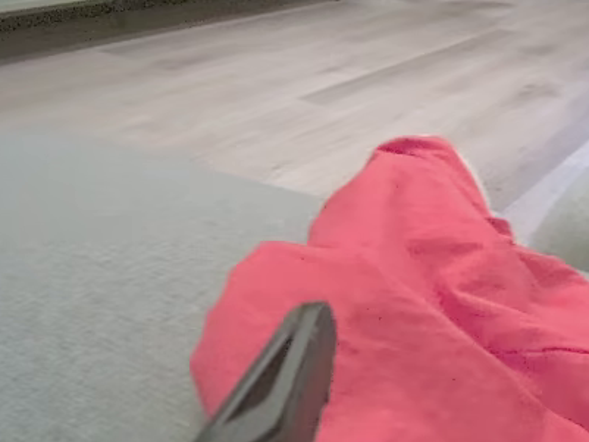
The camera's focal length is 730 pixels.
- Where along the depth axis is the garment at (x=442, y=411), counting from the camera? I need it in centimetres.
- 22.4 centimetres
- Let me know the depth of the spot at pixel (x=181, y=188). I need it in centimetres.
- 49.7 centimetres
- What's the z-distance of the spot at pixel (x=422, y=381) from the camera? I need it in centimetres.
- 23.1 centimetres
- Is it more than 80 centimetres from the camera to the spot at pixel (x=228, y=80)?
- Yes
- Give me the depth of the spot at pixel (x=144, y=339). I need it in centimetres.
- 32.4 centimetres
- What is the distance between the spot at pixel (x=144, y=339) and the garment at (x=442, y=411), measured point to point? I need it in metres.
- 0.147 metres
